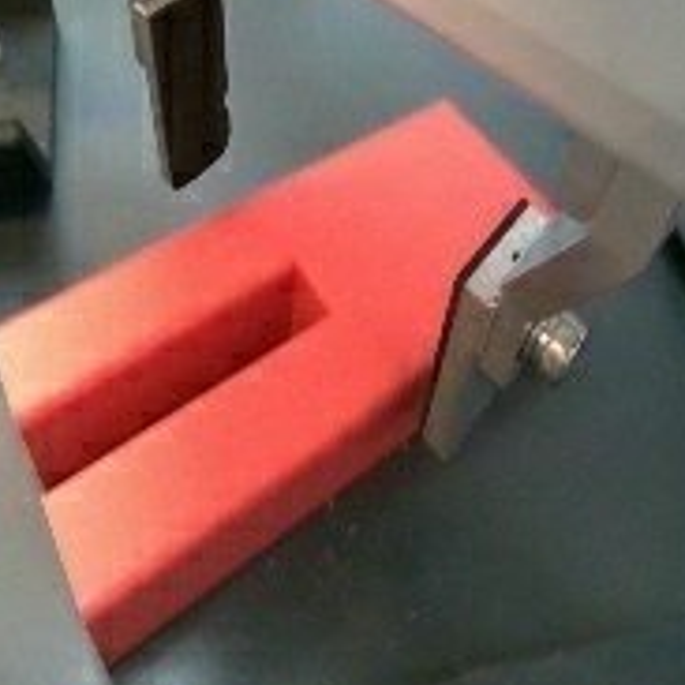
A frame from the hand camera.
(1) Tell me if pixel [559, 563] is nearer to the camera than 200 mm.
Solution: Yes
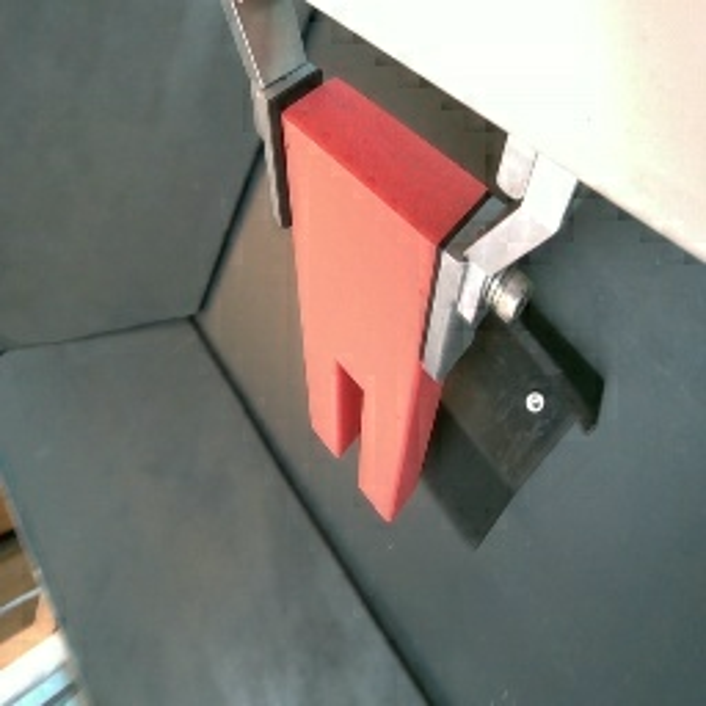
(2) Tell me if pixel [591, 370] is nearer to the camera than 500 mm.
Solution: Yes
